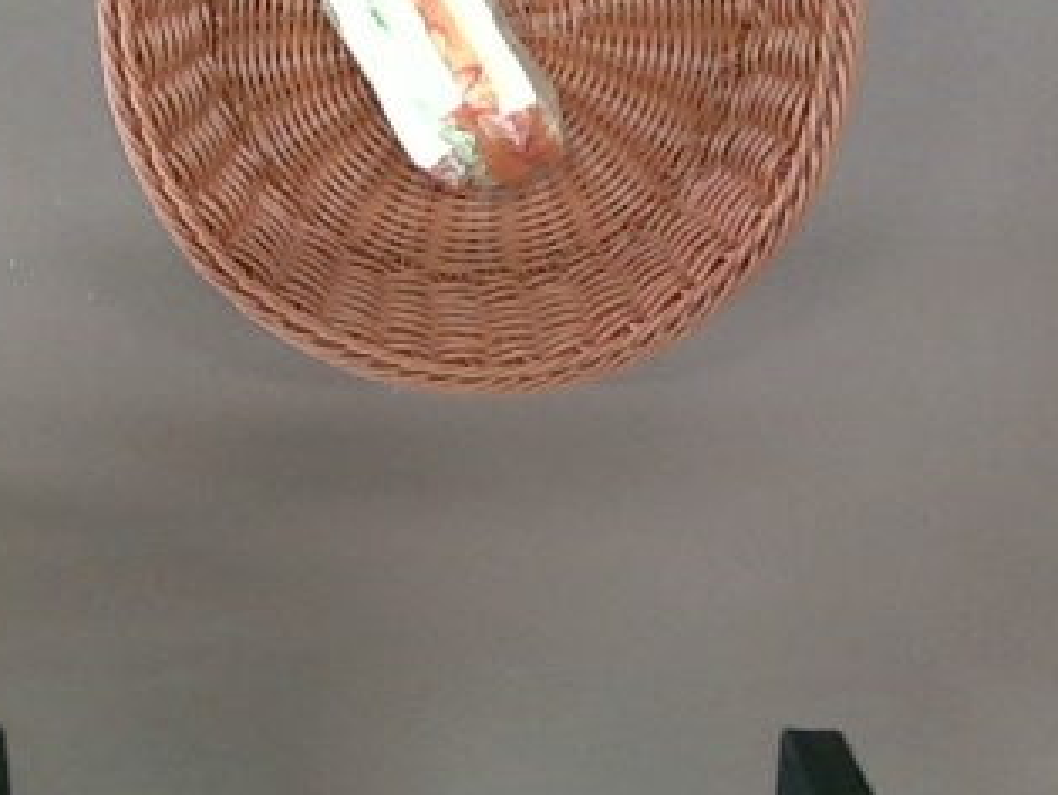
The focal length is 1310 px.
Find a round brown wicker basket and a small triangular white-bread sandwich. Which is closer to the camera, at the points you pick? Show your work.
Round brown wicker basket: at (726, 146), depth ≈ 54.8 cm
Small triangular white-bread sandwich: at (419, 11), depth ≈ 45.4 cm
Depths: 45.4 < 54.8
Closer: small triangular white-bread sandwich
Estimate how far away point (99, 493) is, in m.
0.608
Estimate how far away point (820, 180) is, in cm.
51.9
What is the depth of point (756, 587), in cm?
63.1
